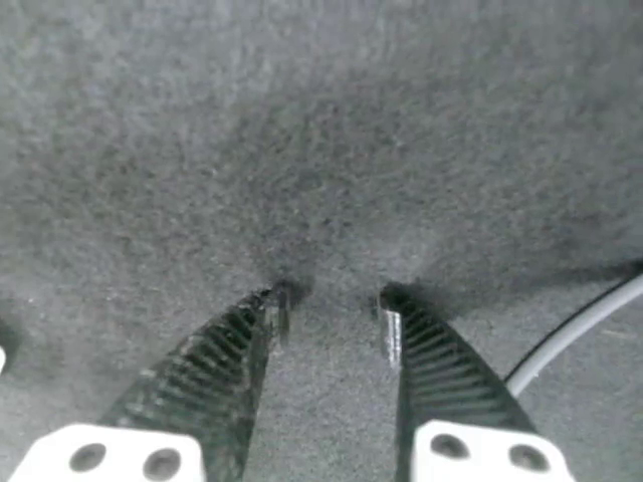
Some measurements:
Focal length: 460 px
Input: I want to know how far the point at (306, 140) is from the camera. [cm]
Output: 11.8 centimetres
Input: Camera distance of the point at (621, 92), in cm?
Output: 10.7 centimetres
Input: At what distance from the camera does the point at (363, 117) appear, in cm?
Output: 11.4 centimetres
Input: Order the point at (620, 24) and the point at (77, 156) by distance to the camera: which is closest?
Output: The point at (620, 24)
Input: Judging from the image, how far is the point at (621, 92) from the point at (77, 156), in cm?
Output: 13.8 centimetres
